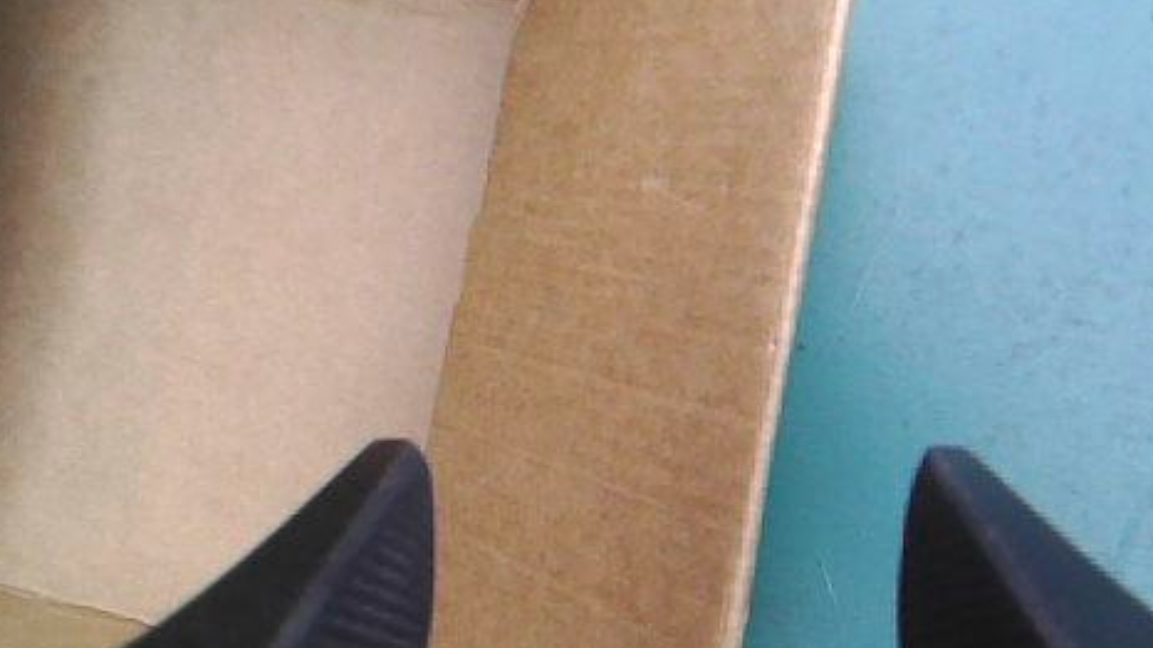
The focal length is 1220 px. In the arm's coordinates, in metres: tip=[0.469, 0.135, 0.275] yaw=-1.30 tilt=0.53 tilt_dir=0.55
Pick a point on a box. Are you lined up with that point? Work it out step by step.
Box: pixel (394, 82)
Where the gripper would land: (727, 484)
Error right in the image ≈ -0.100 m
Error up in the image ≈ 0.094 m
Image right, in the arm's axes = (cos(yaw), sin(yaw)) = (cos(-1.30), sin(-1.30)) = (0.267, -0.964)
Image up, in the arm's axes = (-sin(yaw), cos(yaw)) = (0.964, 0.267)
Move = error right · image right + error up · image up = -0.100 · (0.267, -0.964) + 0.094 · (0.964, 0.267) = (0.064, 0.121) m
Target = tip + move = (0.469, 0.135) + (0.064, 0.121) = (0.533, 0.256) m
Length of the move = √(0.064² + 0.121²) = 0.137 m
Lined up (within 0.02 m)? 0.137 ≥ 0.02, so no
